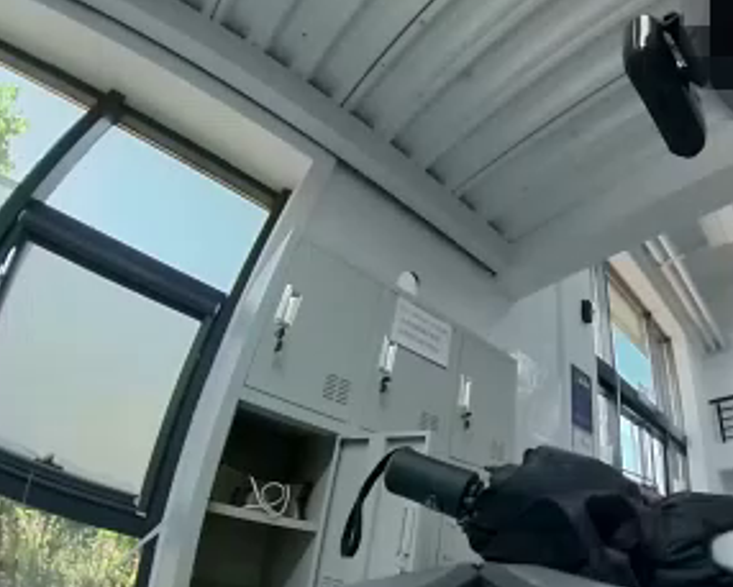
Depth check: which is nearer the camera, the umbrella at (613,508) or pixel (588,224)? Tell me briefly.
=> The umbrella at (613,508) is in front.
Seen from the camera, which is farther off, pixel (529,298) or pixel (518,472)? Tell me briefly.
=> That's pixel (529,298).
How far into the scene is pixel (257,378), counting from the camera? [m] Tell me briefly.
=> Roughly 0.84 m from the viewpoint.
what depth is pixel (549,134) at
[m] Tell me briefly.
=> Looks like 1.79 m.
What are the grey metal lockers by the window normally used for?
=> They are normally used for storing belongings securely.
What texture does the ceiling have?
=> Ridged, with parallel corrugations
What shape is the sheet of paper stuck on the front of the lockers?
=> The sheet of paper is rectangular.
